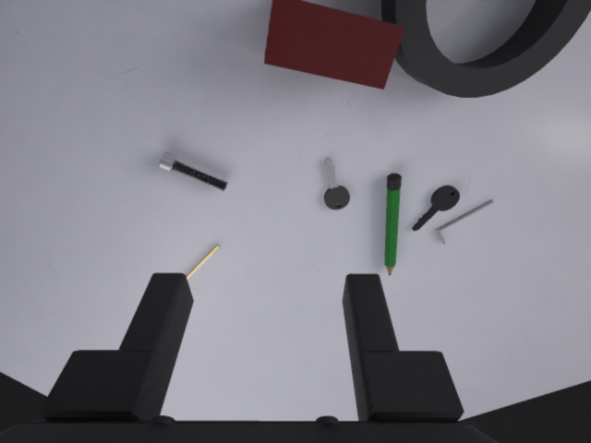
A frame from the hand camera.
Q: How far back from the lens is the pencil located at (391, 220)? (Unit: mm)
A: 250mm
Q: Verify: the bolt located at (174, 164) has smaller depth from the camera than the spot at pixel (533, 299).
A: Yes
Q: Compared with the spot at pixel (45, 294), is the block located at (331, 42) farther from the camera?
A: No
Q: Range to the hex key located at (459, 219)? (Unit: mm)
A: 263mm
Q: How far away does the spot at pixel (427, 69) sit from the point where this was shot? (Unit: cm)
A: 17.9cm
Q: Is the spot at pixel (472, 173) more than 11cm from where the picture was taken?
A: Yes
